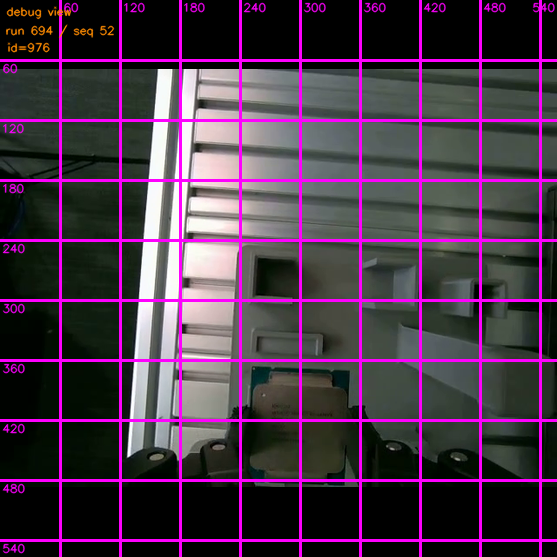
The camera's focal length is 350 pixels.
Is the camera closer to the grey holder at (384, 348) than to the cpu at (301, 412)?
Nope
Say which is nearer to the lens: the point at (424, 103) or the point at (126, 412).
The point at (424, 103) is closer.
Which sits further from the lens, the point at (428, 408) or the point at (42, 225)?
the point at (42, 225)
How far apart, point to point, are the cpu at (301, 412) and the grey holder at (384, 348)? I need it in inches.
I get 6.4 in.
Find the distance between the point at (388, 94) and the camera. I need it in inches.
Its depth is about 12.1 in.
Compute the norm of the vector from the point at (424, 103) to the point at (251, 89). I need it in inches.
The distance is about 6.1 in.
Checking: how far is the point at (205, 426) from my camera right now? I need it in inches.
Somewhere near 11.7 in.
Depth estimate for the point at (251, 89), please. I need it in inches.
It's about 12.1 in away.
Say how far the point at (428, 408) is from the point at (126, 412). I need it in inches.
I'd say 41.8 in.
